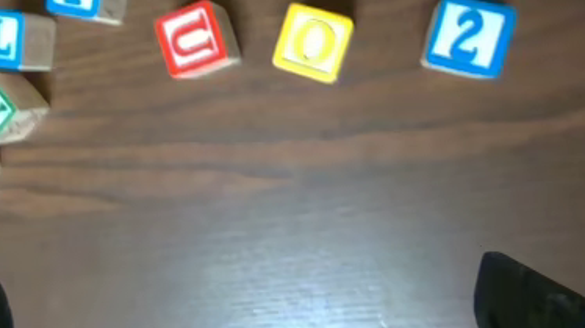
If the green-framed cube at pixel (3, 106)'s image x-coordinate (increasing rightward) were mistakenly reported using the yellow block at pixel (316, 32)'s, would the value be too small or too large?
Too large.

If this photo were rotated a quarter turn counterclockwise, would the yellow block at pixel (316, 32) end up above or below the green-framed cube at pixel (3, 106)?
Above.

